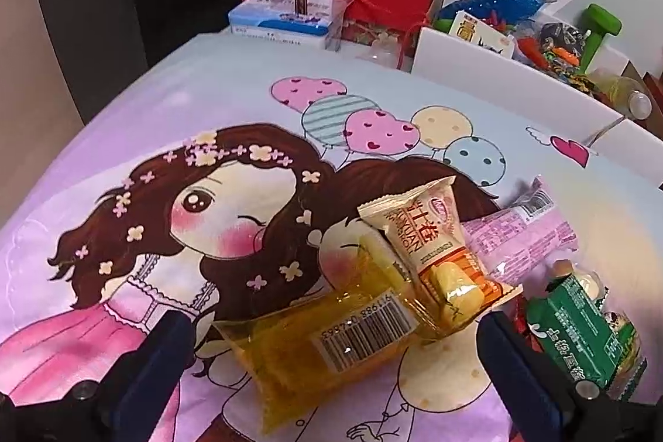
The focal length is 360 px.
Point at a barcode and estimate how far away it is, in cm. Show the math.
Pixel: (384, 320)
Edges: (323, 359), (406, 308)
Span in the image = sqrt((406 - 323)^2 + (359 - 308)^2) = 97 px
Physical span: about 4.7 cm
Depth = focal length * physical span / span in the image = 360 * 4.7 / 97 = 17.4 cm
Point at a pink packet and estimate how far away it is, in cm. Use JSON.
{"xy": [514, 238], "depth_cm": 21.5}
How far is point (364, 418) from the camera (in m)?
0.173
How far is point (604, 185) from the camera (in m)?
0.303
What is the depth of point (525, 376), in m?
0.074
